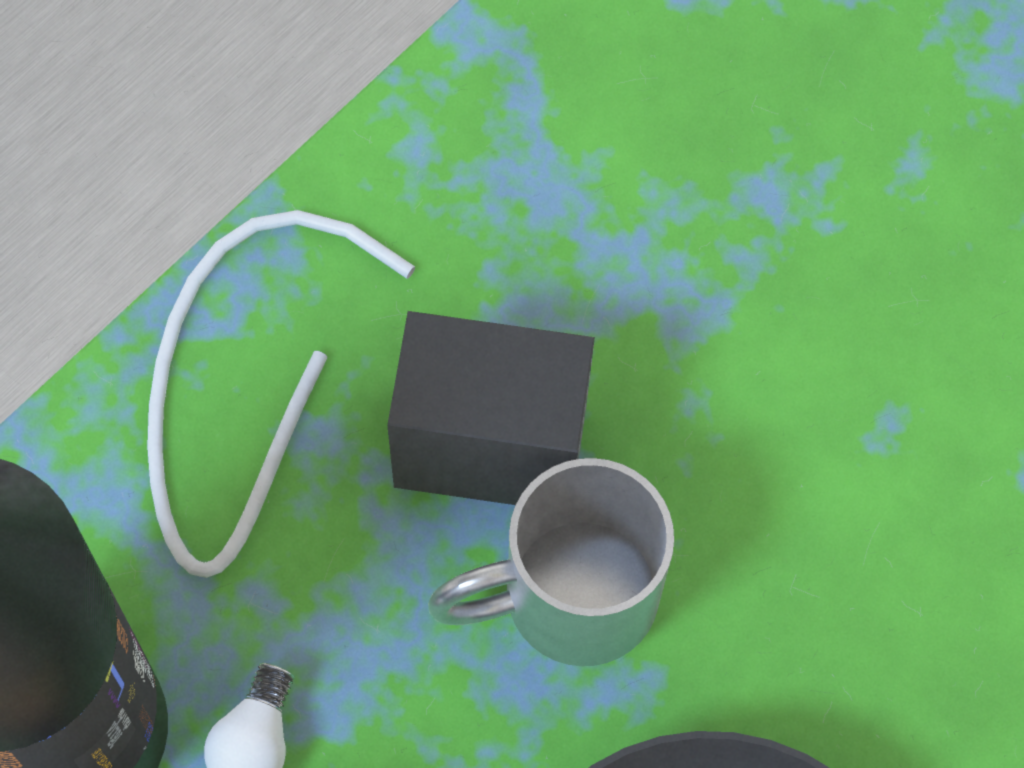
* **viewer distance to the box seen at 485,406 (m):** 0.983
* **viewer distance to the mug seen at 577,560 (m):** 1.043
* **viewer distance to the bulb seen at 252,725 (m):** 0.986
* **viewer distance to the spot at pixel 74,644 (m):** 0.808
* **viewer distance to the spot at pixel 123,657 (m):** 0.889
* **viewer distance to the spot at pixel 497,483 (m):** 1.030
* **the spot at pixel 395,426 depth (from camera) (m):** 0.980
